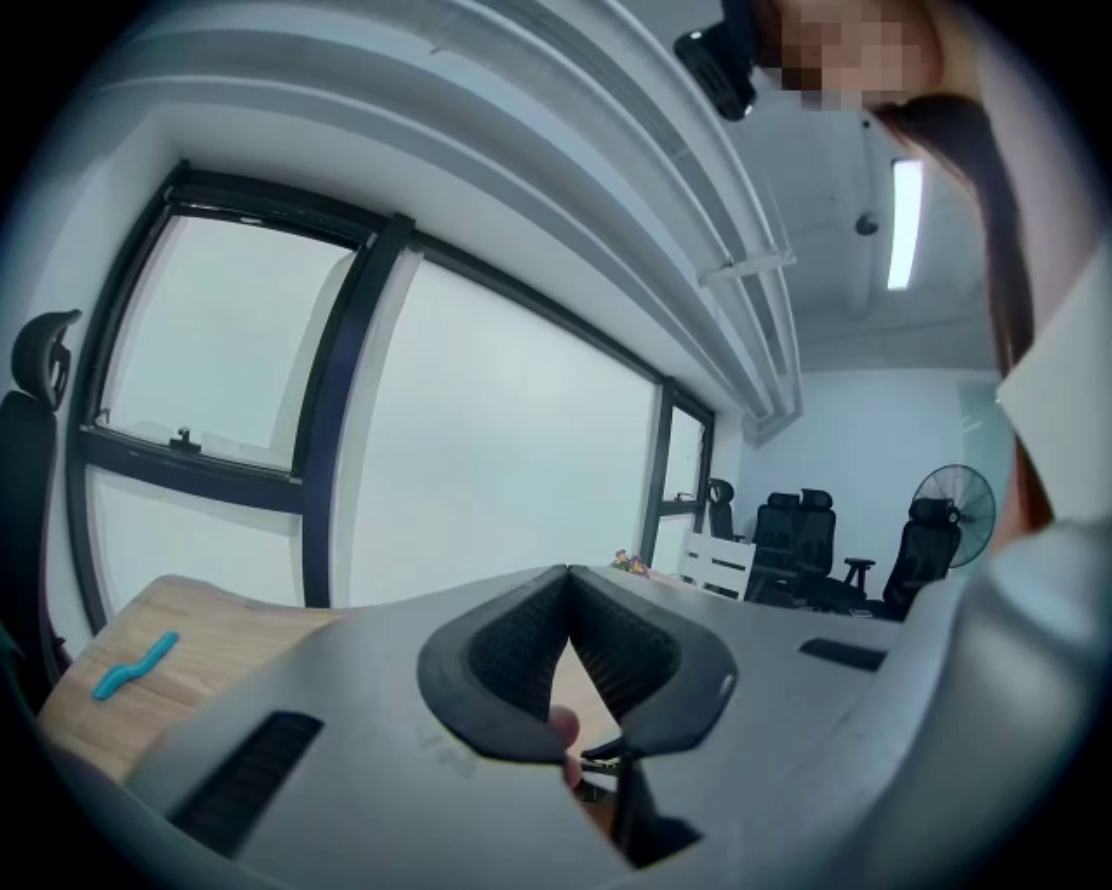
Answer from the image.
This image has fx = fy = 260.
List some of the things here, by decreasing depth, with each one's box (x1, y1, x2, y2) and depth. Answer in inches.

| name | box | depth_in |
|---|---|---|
| black office chair | [745, 492, 799, 605] | 73.0 |
| black office chair | [709, 478, 744, 542] | 53.4 |
| white chair | [679, 532, 756, 600] | 44.2 |

